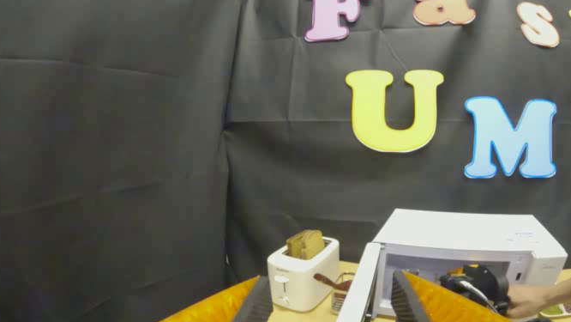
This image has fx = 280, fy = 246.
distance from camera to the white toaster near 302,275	60.8 cm.
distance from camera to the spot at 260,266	110.7 cm.
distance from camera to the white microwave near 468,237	51.2 cm.
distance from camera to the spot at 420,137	85.3 cm.
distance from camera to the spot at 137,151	82.4 cm.
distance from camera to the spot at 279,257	67.9 cm.
